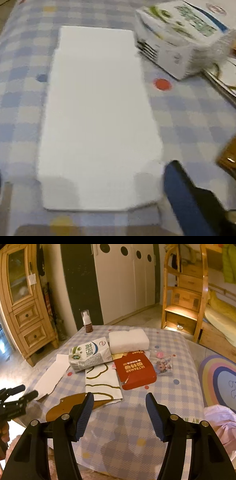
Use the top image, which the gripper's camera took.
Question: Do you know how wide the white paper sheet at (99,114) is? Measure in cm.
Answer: ~7.9 cm

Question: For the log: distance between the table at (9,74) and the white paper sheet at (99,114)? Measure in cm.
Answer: ~8.2 cm

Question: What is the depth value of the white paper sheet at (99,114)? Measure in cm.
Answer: ~17.1 cm

